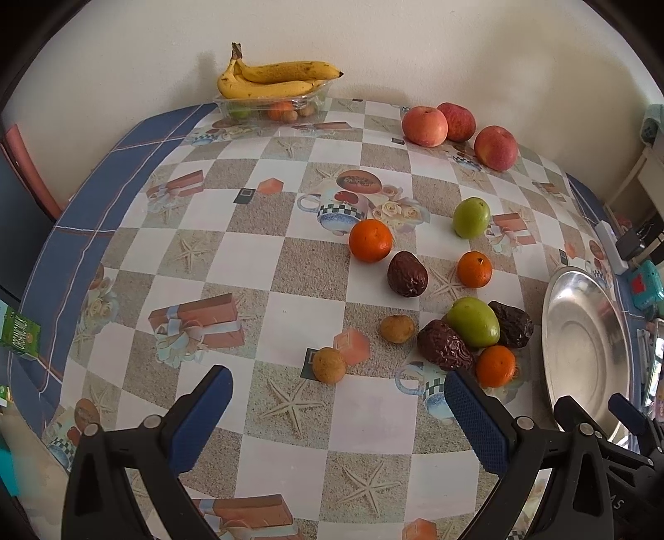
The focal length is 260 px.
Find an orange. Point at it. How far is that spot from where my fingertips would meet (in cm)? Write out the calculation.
Where the fingertips would meet: pixel (335, 359), depth ≈ 13.1 cm
Orange: pixel (369, 239), depth ≈ 21.4 cm
Ahead = object depth − fingertip depth = 21.4 − 13.1 = 8.3 cm
Right of the fingertips ≈ 2.9 cm
Down from the fingertips ≈ -8.0 cm
Straight-line distance = √(ahead² + right² + down²) = √(8.3² + 2.9² + (-8.0)²) = 11.9 cm
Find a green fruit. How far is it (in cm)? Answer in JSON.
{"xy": [471, 220], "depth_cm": 22.7}
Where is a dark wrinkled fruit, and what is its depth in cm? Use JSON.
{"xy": [515, 323], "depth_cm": 18.9}
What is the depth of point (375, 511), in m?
0.142
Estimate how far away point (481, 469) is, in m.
0.156
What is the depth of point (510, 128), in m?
0.374
